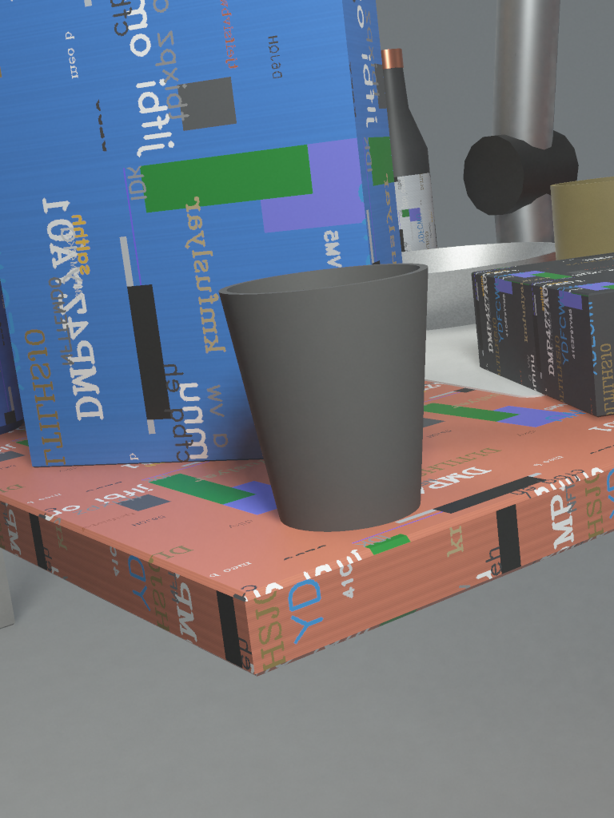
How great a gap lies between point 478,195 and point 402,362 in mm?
737

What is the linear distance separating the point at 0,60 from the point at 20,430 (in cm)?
23.2

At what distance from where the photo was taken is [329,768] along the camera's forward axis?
2.00 m

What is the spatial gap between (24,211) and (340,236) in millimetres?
158

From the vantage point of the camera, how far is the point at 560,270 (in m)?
0.65

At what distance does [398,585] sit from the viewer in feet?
1.36

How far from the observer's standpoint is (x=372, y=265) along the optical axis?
0.47m

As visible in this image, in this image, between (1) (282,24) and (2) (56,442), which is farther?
(2) (56,442)

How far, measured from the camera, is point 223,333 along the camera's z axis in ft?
1.79

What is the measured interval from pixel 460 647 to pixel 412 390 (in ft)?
6.82

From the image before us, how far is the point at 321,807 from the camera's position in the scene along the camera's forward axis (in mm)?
1881

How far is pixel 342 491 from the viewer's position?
16.71 inches

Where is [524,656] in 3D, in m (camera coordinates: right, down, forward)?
(0.435, 0.494, 2.346)

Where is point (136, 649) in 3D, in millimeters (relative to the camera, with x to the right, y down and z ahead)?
(-381, 538, 2621)

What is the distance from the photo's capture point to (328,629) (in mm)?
397

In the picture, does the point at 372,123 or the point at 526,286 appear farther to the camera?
the point at 526,286

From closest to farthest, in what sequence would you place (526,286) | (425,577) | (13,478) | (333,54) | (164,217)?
(425,577) → (333,54) → (164,217) → (13,478) → (526,286)

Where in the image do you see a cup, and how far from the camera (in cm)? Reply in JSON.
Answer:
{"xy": [336, 389], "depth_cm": 41.2}
